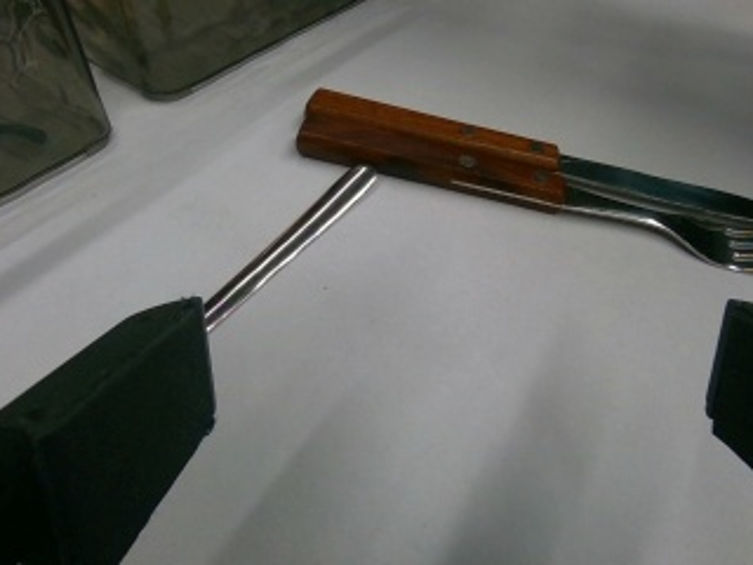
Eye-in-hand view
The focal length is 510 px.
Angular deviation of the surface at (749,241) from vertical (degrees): 83 deg
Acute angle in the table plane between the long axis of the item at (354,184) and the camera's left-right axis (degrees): 58 deg
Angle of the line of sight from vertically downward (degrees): 39 deg
